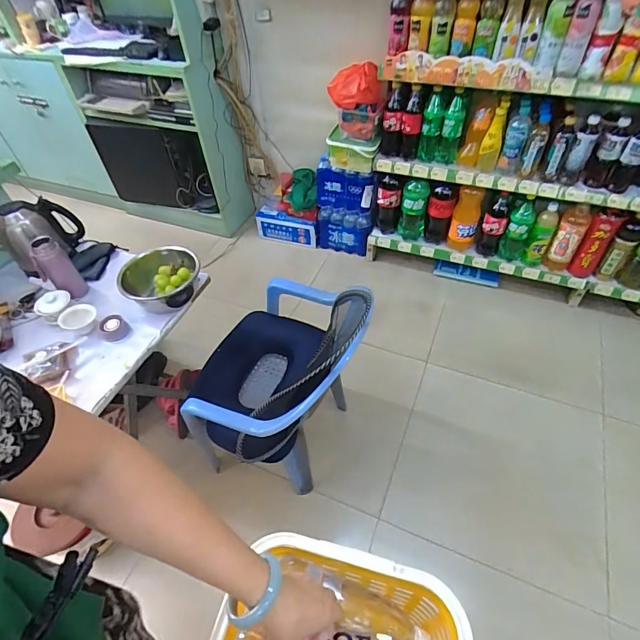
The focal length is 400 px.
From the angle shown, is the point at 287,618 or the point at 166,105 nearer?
the point at 287,618

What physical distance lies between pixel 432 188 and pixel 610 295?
31.59 inches

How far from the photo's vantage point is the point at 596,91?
1.11m

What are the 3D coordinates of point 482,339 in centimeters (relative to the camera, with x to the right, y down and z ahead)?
(67.7, 8.2, 164.7)

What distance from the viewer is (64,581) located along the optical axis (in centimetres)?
28.5

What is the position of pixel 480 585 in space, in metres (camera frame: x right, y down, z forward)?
(0.429, 0.709, 1.059)

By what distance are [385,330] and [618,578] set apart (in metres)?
1.09

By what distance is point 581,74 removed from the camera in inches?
43.32

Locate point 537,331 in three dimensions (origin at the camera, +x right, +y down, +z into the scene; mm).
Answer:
(862, 45, 1571)

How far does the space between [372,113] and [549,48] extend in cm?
54.4

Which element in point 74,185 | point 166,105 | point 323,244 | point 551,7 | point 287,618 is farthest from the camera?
point 74,185

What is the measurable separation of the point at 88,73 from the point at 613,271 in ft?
7.59

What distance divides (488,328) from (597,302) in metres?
0.44

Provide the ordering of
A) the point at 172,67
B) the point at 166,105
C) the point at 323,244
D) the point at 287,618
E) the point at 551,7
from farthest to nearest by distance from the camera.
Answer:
1. the point at 323,244
2. the point at 166,105
3. the point at 172,67
4. the point at 551,7
5. the point at 287,618

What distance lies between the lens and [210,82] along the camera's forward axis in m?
1.54

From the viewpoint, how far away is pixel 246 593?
1.226 feet

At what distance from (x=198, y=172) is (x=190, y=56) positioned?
47.2cm

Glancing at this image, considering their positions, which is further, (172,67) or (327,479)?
(172,67)

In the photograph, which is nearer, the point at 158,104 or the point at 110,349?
the point at 110,349

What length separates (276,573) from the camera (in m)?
0.41

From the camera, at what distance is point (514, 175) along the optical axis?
4.485ft

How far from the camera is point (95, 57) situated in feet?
4.66

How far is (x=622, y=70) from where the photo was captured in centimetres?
106.3
